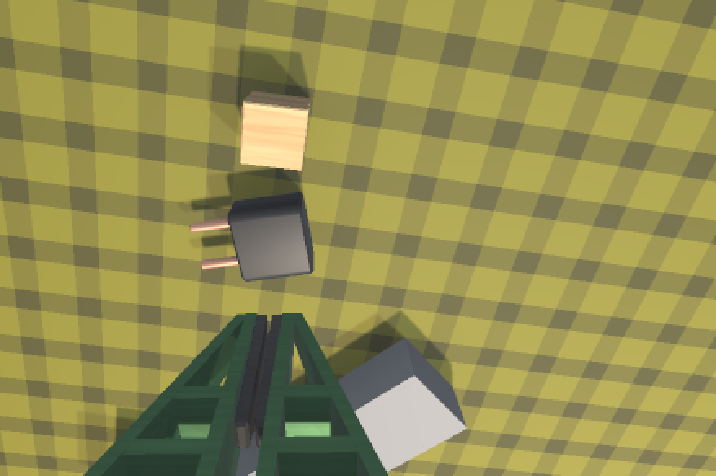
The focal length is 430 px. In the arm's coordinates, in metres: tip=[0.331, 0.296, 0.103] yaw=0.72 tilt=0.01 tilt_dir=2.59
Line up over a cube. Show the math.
Cube: at (274, 129)
Spot straight below the gripper: (298, 162)
Offset right in the image ≈ -0.009 m
Offset up in the image ≈ 0.013 m
Image right, in the arm's axes = (cos(yaw), sin(yaw)) = (cos(0.72), sin(0.72)) = (0.752, 0.659)
Image up, in the arm's axes = (-sin(yaw), cos(yaw)) = (-0.659, 0.752)
Move = offset right × image right + offset up × image up = -0.009 × (0.752, 0.659) + 0.013 × (-0.659, 0.752) = (-0.015, 0.004) m
New position = tip + move = (0.331, 0.296) + (-0.015, 0.004) = (0.316, 0.300) m
Length of the move = √((-0.015)² + 0.004²) = 0.016 m
Lined up already (within 0.02 m)? 0.016 < 0.02, so yes
